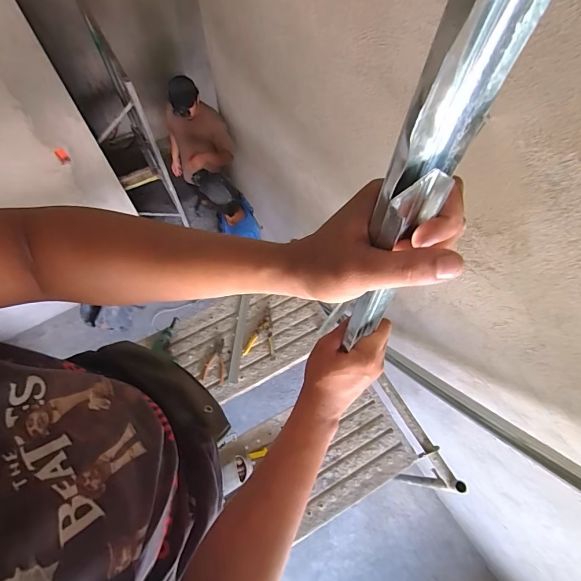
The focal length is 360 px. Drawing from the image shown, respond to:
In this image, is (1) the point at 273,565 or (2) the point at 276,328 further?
(2) the point at 276,328

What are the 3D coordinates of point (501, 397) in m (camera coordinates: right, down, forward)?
(0.895, 0.453, 1.539)

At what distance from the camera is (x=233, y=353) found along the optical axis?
1.52 m

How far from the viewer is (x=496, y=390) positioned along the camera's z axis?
1547mm

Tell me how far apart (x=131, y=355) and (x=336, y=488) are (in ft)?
3.47

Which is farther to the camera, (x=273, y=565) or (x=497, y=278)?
(x=497, y=278)

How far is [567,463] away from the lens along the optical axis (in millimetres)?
1168

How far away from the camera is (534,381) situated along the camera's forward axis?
1324 millimetres

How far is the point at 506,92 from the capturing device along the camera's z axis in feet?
2.88

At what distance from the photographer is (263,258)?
0.27 m

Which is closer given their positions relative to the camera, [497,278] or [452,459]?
[497,278]

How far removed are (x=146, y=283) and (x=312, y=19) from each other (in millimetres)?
1527

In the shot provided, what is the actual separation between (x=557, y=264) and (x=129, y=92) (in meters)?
2.50

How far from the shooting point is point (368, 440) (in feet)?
4.59

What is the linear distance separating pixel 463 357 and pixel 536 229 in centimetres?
77.0

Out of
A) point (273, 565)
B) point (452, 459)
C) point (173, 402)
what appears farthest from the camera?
point (452, 459)

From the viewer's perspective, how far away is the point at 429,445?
1419 mm

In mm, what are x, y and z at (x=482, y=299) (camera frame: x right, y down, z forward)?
(690, 32, 1301)

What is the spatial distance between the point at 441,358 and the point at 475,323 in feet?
1.27

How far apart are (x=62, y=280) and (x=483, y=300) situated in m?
1.33

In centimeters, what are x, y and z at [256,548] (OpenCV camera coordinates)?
(-3.4, 25.6, 36.0)

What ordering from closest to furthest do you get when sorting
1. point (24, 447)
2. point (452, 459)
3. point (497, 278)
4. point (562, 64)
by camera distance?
point (24, 447)
point (562, 64)
point (497, 278)
point (452, 459)

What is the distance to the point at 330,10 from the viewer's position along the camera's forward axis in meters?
1.32
